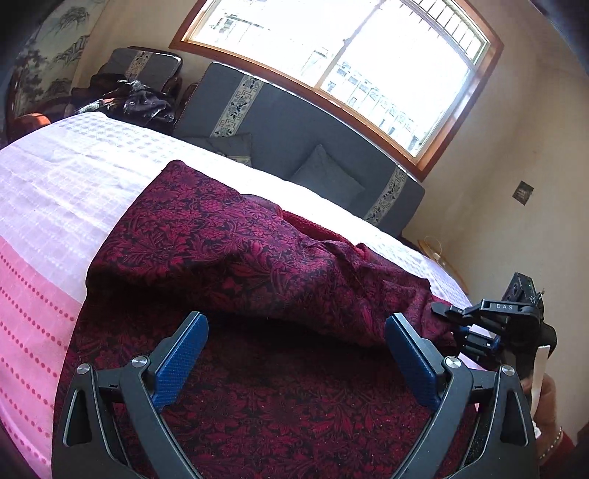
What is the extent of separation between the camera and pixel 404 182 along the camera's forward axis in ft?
4.230

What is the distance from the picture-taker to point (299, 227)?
11.77 inches

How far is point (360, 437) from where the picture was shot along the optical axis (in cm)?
11.5

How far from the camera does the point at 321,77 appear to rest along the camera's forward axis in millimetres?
1155

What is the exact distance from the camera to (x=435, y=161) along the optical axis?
140.7 cm

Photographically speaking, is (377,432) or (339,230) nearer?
(377,432)

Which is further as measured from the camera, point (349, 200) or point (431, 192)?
point (431, 192)

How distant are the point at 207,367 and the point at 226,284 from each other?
2.20 inches

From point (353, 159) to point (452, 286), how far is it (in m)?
0.860

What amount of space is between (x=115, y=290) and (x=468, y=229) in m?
2.256

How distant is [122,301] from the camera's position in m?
0.104

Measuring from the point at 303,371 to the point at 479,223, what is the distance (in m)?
2.144

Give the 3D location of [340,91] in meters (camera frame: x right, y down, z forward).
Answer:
(0.302, -1.074, 1.250)

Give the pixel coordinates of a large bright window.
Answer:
[342,59]

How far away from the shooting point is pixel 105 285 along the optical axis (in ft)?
0.330

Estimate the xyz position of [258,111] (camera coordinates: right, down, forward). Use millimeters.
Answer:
(-193, -723, 1012)

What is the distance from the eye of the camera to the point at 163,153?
0.302 meters

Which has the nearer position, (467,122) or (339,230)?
(339,230)
